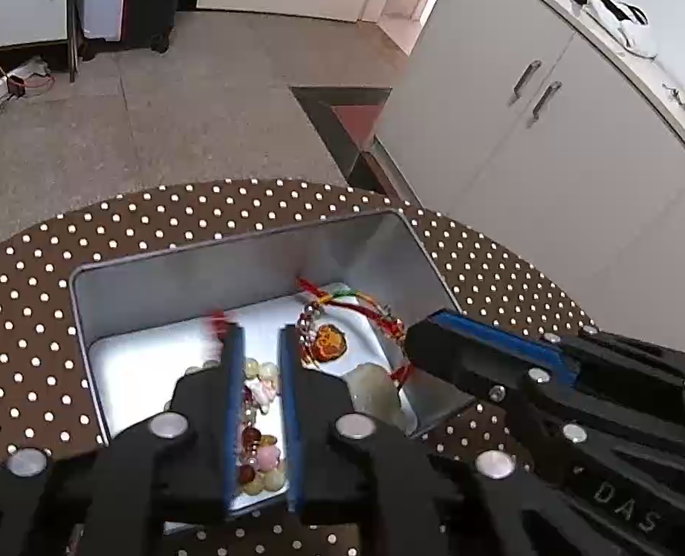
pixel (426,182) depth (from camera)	127.8 cm
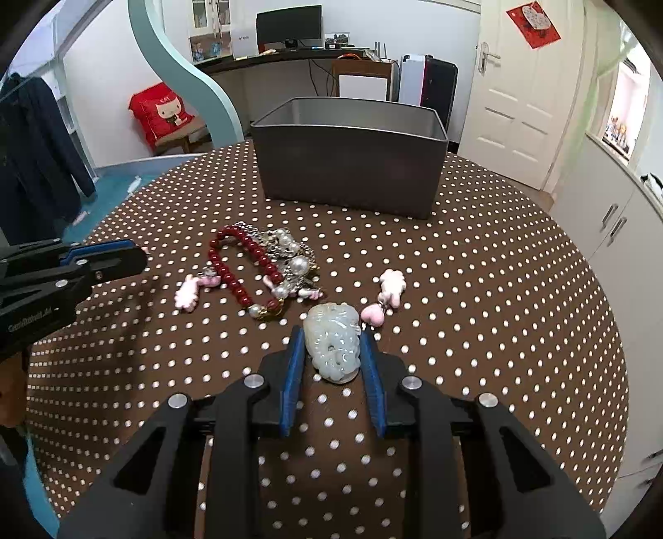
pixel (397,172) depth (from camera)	16.9 cm
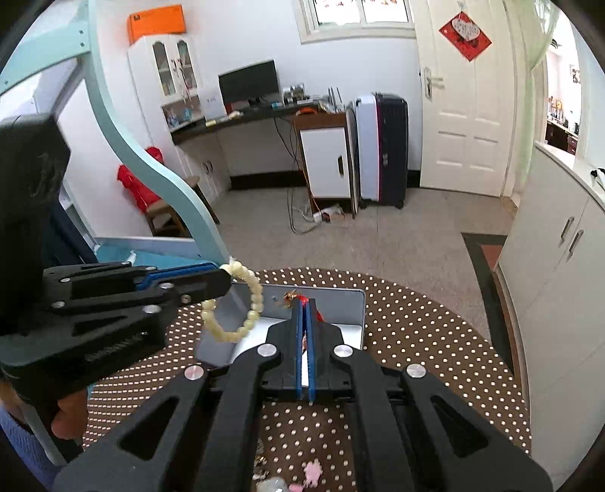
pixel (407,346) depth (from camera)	21.6 cm
